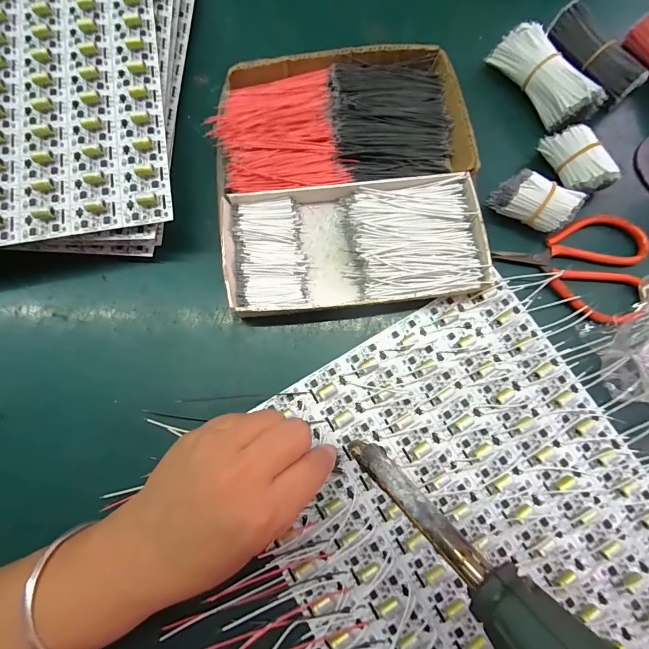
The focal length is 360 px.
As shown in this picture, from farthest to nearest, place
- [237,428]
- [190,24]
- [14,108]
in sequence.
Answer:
1. [190,24]
2. [14,108]
3. [237,428]

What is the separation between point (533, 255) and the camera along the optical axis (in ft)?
0.908

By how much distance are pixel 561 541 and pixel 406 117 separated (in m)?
0.323

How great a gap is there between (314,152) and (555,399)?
0.838ft

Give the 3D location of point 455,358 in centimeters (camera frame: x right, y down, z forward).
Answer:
(9.6, 2.5, 26.5)

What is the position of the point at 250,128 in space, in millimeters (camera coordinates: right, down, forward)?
(-57, -153, 282)

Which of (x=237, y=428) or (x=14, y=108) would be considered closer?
(x=237, y=428)

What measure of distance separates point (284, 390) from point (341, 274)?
0.097 meters

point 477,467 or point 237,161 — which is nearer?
point 477,467

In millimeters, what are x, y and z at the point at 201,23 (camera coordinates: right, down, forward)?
(-110, -269, 323)

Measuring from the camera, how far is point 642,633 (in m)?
0.223

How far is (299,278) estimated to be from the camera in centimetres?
26.8

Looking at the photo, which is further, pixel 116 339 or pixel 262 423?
pixel 116 339

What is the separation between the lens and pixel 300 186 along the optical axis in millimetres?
279

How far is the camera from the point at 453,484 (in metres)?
0.246

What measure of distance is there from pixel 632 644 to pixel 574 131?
0.343 metres

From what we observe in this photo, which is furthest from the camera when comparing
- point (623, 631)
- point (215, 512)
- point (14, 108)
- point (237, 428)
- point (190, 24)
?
point (190, 24)

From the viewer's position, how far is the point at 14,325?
272mm

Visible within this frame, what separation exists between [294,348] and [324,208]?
116 mm

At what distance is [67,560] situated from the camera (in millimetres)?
179

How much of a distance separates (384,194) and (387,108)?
70mm

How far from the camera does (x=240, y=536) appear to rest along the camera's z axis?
0.558 feet

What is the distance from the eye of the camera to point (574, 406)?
0.842 feet
